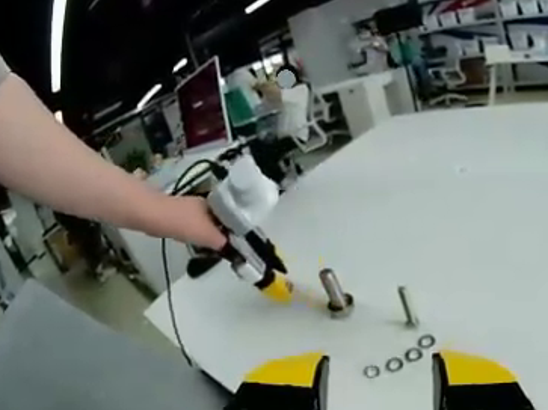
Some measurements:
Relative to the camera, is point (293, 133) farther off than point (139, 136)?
No.
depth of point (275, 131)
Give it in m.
2.90 m.
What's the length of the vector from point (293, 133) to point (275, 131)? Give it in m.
0.18 m.
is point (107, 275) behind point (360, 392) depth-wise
Yes.
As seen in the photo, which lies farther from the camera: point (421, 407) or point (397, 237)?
Point (397, 237).
